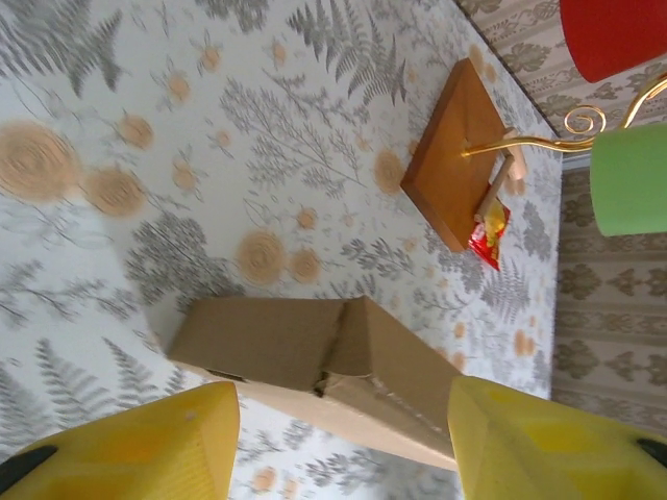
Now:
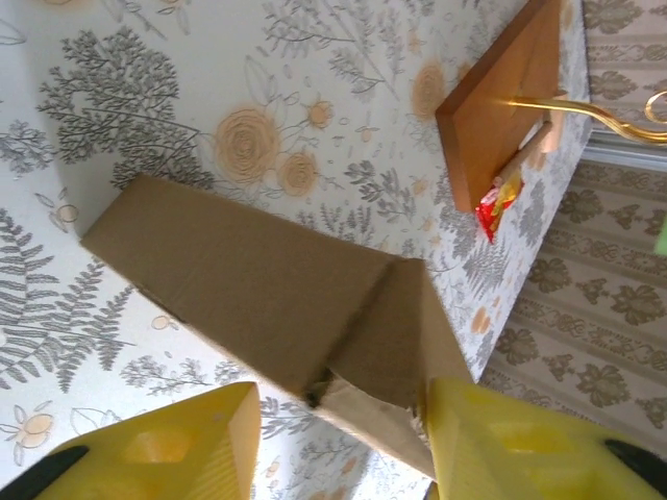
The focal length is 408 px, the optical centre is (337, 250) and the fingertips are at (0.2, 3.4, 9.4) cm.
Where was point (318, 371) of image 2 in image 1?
[318, 374]
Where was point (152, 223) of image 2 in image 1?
[210, 327]
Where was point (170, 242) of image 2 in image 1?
[223, 334]
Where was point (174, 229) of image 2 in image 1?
[224, 325]
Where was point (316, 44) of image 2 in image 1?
[288, 173]
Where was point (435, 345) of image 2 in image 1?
[385, 340]
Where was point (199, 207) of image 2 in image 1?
[235, 309]
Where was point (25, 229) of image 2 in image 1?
[132, 356]
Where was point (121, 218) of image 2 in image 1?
[189, 331]
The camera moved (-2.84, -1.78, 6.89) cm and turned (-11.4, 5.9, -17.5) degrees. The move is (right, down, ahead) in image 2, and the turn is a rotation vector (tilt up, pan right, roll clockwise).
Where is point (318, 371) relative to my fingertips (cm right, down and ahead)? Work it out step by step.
In image 1: (318, 374)
Lens distortion: small
With the camera's turn undone = (318, 374) rotated by (11.4, -5.9, 17.5) degrees = (254, 274)
Shift in y = 274 - 371 = -97 px
Pixels from centre = 274 - 250 = 24 px
Depth = (focal length · move down - pixels from centre · move ahead) / shift = (408 · (-1.78) - 24 · 6.89) / (-97) = (-726.24 - 165.36) / (-97) = -891.6 / (-97) = 9.2 cm
Right of the camera = (x - centre x) · depth / focal length = (318 - 337) · 9.2 / 408 = -0.4 cm
Down from the camera = (y - centre y) · depth / focal length = (371 - 250) · 9.2 / 408 = 2.7 cm
From the fingertips = (right, down, depth) - fingertips = (-0.4, 2.7, 9.2) - (0.2, 3.4, 9.4) = (-0.6, -0.7, -0.2) cm
Would the fingertips close on that exact spot? yes
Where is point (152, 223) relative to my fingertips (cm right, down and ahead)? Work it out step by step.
In image 1: (210, 327)
Lens distortion: small
With the camera's turn undone = (210, 327) rotated by (11.4, -5.9, 17.5) degrees = (158, 198)
Shift in y = 198 - 223 = -25 px
Pixels from centre = 198 - 250 = -52 px
Depth = (focal length · move down - pixels from centre · move ahead) / shift = (408 · (-1.78) - (-52) · 6.89) / (-25) = (-726.24 - (-358.28)) / (-25) = -367.96 / (-25) = 14.7 cm
Right of the camera = (x - centre x) · depth / focal length = (152 - 337) · 14.7 / 408 = -6.7 cm
Down from the camera = (y - centre y) · depth / focal length = (223 - 250) · 14.7 / 408 = -1.0 cm
From the fingertips = (right, down, depth) - fingertips = (-6.7, -1.0, 14.7) - (0.2, 3.4, 9.4) = (-6.9, -4.4, 5.3) cm
Would the fingertips close on that exact spot? no
